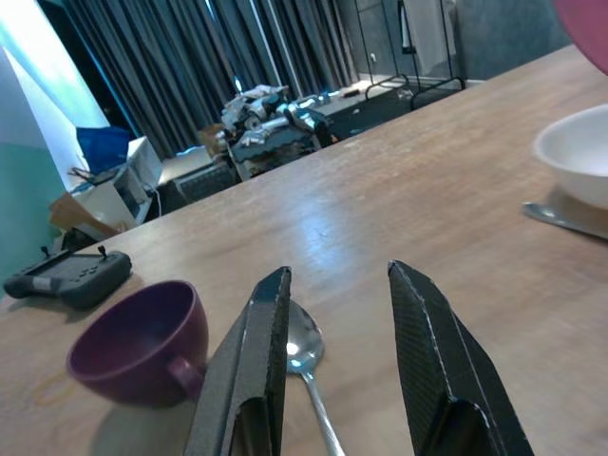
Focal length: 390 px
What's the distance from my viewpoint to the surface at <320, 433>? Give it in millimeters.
About 214 mm.
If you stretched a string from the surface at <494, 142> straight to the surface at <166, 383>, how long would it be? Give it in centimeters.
I get 44.9 cm.
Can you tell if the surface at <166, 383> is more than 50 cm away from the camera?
No
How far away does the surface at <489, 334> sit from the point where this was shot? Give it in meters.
Approximately 0.232 m.
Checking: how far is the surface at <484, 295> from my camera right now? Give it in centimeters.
26.2 cm or so.
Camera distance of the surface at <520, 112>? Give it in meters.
0.537 m, roughly.
